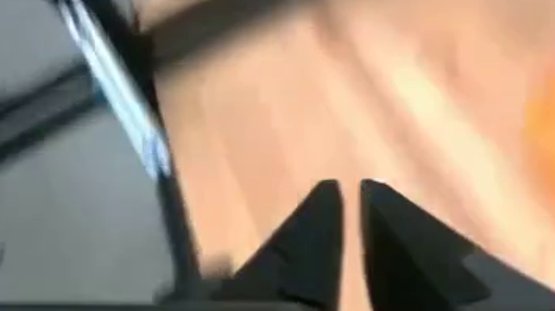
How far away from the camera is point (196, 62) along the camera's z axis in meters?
0.499

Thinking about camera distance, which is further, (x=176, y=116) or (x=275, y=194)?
(x=176, y=116)

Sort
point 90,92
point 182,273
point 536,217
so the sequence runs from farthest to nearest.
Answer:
point 90,92
point 182,273
point 536,217

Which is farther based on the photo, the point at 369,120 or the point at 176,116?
the point at 176,116

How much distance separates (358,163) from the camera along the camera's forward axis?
0.375m

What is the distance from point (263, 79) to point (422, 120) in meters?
0.152

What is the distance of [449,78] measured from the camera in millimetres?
387

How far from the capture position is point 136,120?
0.434m

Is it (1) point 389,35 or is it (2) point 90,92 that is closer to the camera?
(1) point 389,35

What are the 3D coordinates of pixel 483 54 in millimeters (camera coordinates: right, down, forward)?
(162, -79, 388)

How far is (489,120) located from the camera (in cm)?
35.5

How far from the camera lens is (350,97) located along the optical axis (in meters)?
0.411

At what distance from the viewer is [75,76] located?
522 millimetres

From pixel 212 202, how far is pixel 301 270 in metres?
0.339

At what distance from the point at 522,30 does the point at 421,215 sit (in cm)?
36.2

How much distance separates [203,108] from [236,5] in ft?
0.386

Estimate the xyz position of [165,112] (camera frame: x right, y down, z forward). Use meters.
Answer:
(-0.103, -0.040, 0.476)

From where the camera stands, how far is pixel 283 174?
1.290 ft

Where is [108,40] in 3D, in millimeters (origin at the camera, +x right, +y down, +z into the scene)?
(-144, -99, 436)

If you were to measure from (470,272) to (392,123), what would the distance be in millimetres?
325

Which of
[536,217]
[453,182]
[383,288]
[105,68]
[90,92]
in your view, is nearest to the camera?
[383,288]

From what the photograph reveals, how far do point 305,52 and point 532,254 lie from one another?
0.250 meters

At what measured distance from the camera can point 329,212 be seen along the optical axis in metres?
0.088
